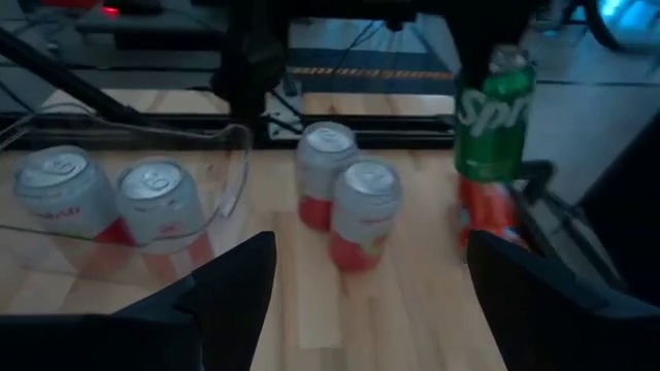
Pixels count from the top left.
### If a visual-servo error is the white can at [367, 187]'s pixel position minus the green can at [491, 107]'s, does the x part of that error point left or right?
left

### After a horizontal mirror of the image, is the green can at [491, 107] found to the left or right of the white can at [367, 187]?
left

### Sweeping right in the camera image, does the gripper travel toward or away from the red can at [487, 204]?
toward

